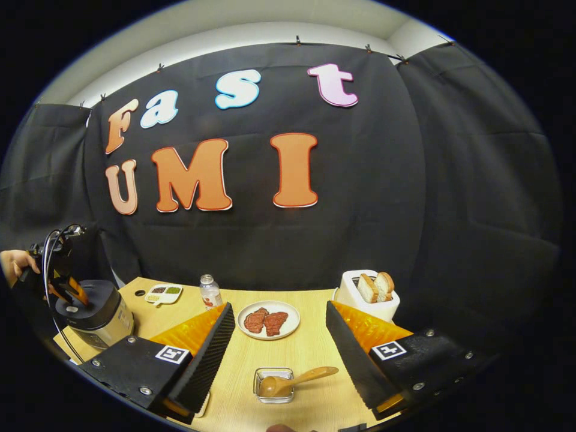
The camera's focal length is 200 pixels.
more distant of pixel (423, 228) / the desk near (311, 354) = Pixel (423, 228)
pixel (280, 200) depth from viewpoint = 725 mm
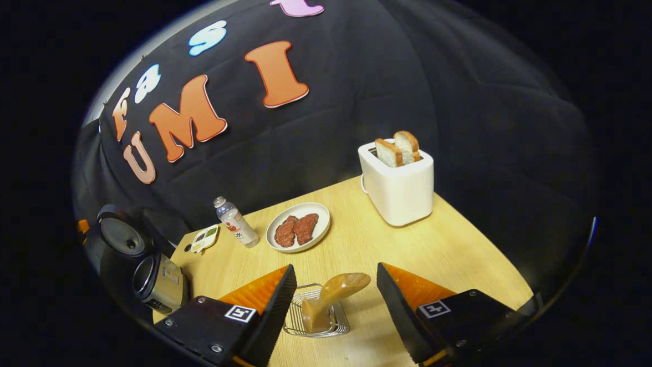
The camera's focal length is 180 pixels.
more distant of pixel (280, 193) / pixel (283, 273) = Pixel (280, 193)
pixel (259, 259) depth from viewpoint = 441 mm
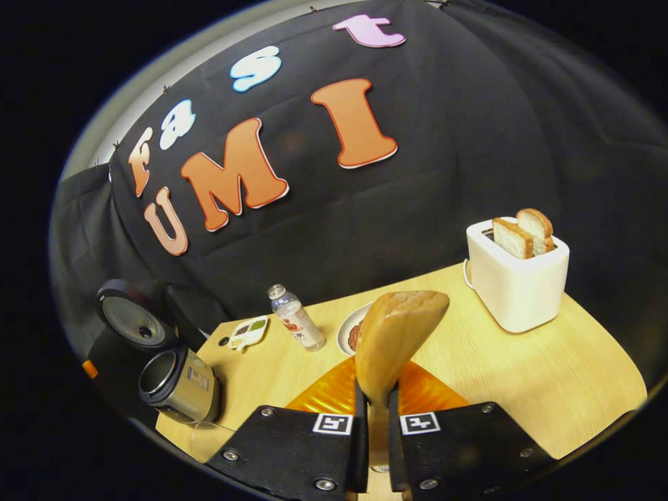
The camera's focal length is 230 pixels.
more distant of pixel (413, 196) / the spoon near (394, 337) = Pixel (413, 196)
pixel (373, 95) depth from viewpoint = 433 mm
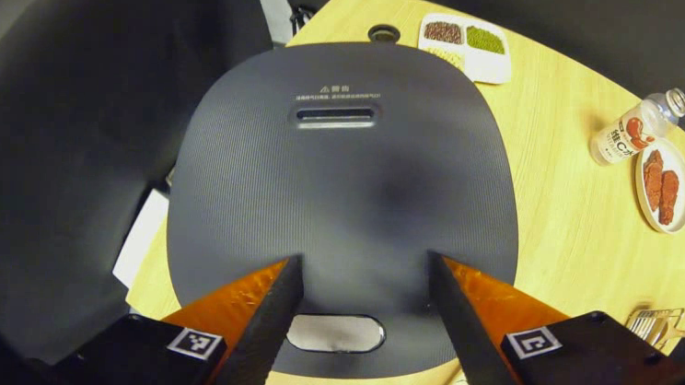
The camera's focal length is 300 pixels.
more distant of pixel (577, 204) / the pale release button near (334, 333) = Pixel (577, 204)
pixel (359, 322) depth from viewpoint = 142 mm
